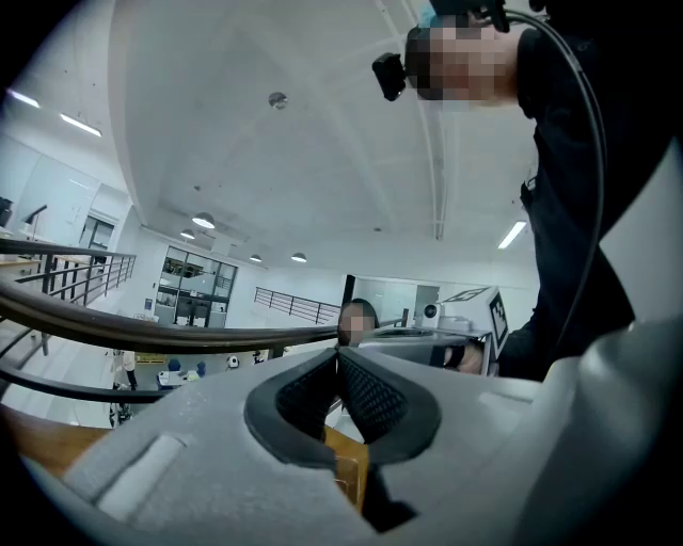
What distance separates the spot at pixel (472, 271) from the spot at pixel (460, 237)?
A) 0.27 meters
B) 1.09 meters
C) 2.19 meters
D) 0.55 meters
B
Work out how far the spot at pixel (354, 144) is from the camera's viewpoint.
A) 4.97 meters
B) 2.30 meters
B
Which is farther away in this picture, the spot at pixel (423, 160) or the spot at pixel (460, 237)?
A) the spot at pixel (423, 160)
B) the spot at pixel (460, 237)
B
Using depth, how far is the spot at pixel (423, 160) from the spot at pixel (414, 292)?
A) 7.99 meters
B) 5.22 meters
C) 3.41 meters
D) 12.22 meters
B
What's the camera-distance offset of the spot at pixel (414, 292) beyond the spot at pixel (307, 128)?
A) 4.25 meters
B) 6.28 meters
A
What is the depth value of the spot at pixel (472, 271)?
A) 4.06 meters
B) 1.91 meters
A
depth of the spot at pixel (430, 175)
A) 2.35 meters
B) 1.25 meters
A
